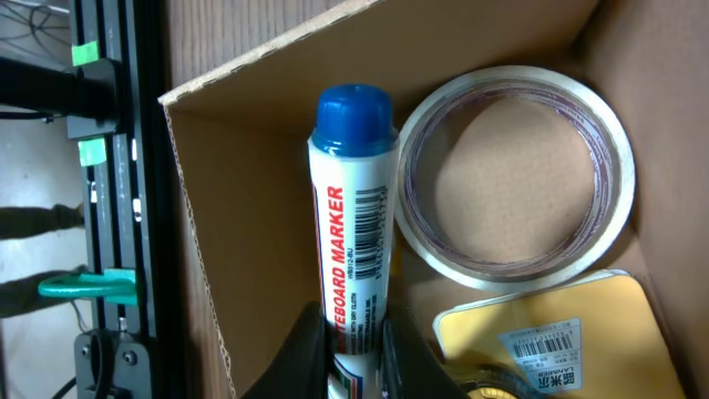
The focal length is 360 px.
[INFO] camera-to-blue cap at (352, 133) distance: 6 cm
